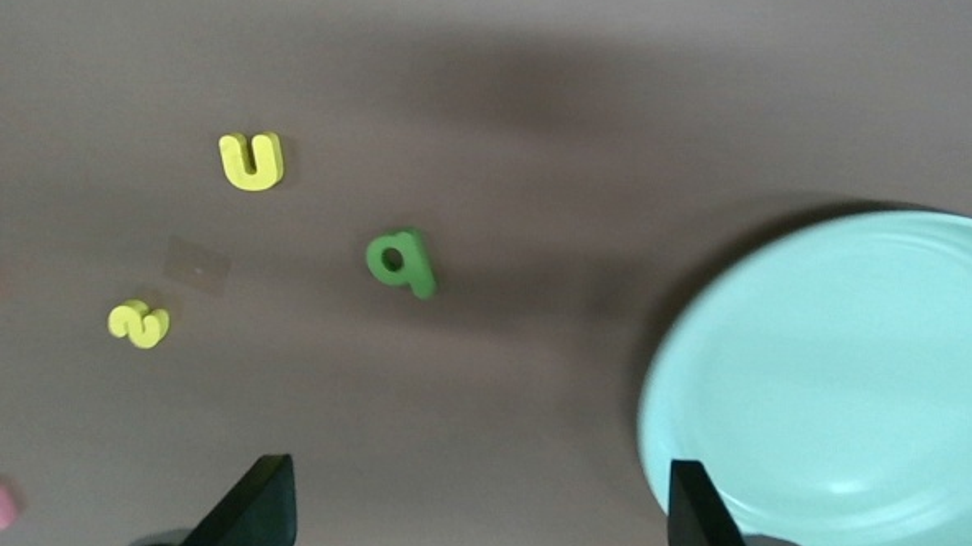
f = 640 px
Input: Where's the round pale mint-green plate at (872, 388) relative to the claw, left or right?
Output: right
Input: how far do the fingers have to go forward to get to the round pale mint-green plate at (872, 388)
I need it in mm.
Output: 124
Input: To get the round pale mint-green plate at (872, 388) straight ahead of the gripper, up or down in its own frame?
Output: down
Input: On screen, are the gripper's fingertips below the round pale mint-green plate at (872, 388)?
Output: yes
